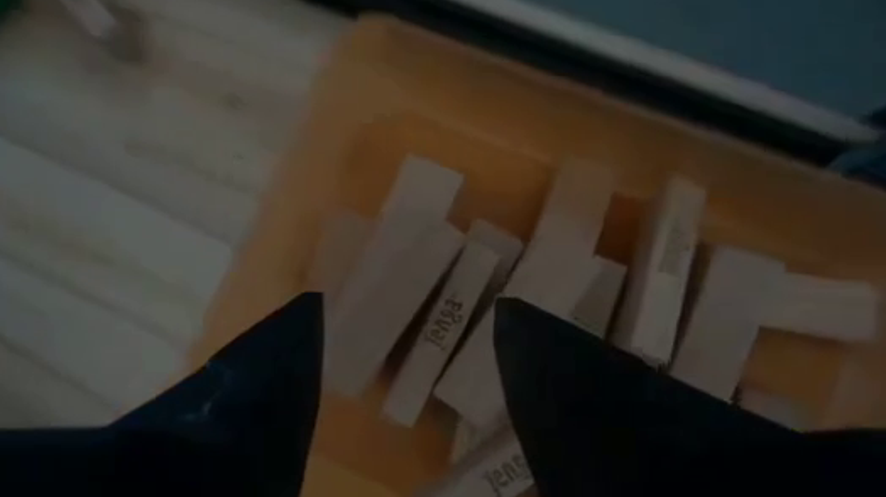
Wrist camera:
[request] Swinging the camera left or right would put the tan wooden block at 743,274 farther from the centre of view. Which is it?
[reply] left
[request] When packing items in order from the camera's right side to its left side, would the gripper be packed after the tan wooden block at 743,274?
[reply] yes
